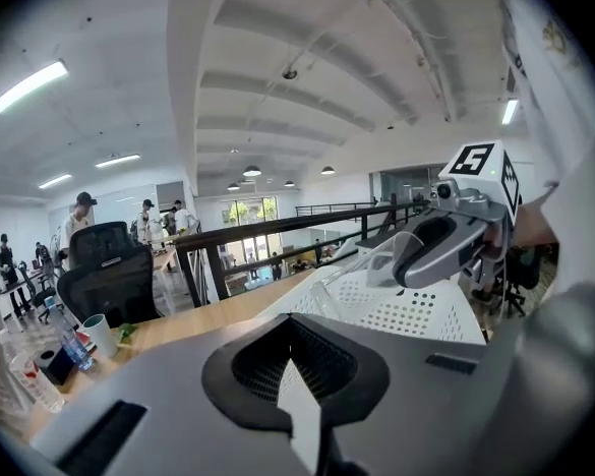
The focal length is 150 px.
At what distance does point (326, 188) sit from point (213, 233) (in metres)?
6.304

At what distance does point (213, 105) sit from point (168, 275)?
386.4 centimetres

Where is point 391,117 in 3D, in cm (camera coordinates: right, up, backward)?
(283.8, 358.5, -355.9)

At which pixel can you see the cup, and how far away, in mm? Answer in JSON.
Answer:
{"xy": [389, 271], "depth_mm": 145}

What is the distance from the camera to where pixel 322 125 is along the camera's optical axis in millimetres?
4180

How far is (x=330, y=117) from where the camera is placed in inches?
146.69

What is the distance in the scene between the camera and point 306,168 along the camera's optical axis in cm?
644.1

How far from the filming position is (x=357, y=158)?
17.315 feet

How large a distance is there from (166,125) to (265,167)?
376.5 centimetres

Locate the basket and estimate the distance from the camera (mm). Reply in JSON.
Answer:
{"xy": [407, 309], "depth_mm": 234}

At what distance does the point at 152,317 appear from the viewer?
0.608 m

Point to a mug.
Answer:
[98, 335]

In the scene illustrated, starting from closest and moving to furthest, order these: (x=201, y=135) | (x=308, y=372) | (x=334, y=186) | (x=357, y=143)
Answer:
(x=308, y=372), (x=201, y=135), (x=357, y=143), (x=334, y=186)

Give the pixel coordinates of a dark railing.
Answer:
[269,237]

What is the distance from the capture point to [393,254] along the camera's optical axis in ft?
0.503

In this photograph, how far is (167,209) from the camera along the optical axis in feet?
11.260

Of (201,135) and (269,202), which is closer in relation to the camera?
(201,135)

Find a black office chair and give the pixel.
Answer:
(108, 273)

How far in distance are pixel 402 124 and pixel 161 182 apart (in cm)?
727.0

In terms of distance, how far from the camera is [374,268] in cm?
14.6

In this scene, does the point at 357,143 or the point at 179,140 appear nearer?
the point at 179,140

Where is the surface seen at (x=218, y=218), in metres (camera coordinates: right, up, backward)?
(-3.100, 0.792, -5.561)
